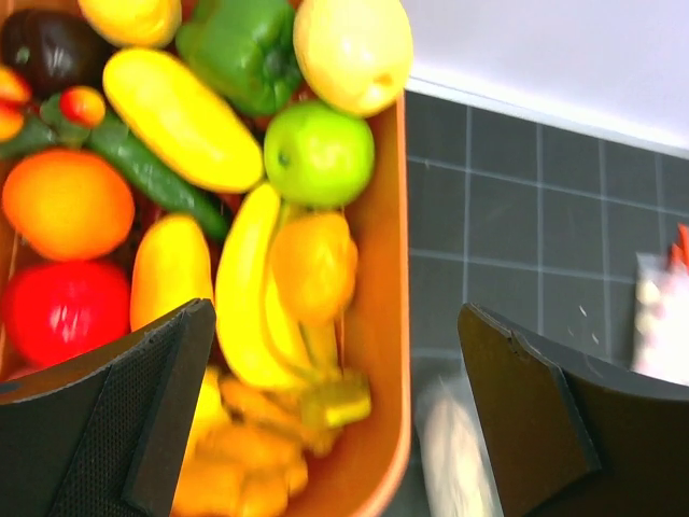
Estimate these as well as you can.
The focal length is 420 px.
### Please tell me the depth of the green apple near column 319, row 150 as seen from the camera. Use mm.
It's about 279 millimeters away.

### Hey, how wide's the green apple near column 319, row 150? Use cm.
About 8 centimeters across.

